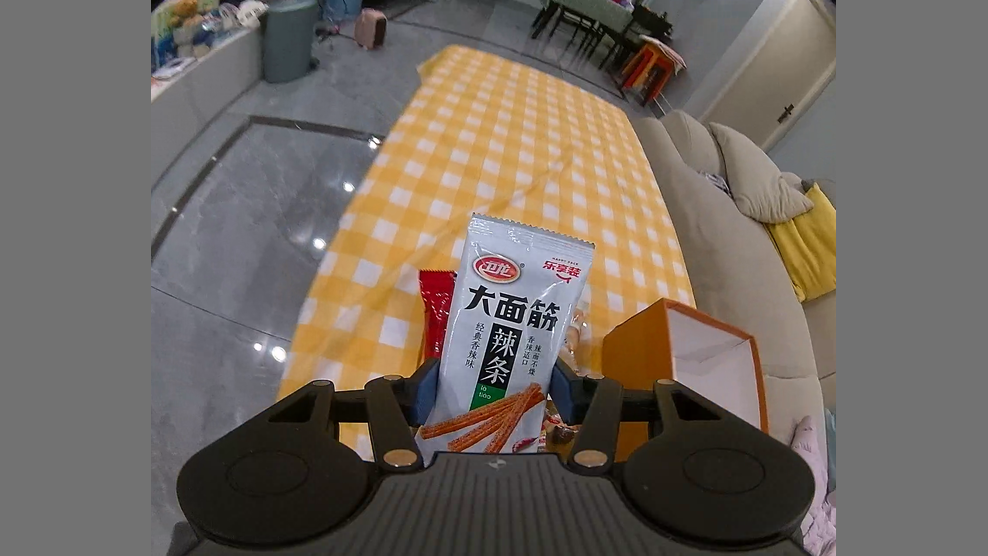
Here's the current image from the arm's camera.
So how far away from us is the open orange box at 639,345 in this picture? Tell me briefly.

12.5 inches or so.

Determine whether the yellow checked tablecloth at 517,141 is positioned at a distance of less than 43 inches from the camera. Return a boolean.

True

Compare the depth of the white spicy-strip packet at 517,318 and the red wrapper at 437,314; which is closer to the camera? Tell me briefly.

The white spicy-strip packet is closer.

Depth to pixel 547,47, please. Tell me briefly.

Roughly 95.7 inches from the viewpoint.

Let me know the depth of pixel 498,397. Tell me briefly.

4.9 inches, roughly.

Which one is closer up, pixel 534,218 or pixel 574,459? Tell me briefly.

Pixel 574,459 is closer.

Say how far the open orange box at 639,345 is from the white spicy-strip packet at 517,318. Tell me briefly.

Around 9.9 inches, point to point.

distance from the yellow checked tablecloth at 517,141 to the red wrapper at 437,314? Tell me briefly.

roughly 15.7 inches

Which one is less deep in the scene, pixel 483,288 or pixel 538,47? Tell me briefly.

The nearer one is pixel 483,288.

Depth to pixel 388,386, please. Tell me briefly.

3.7 inches, roughly.

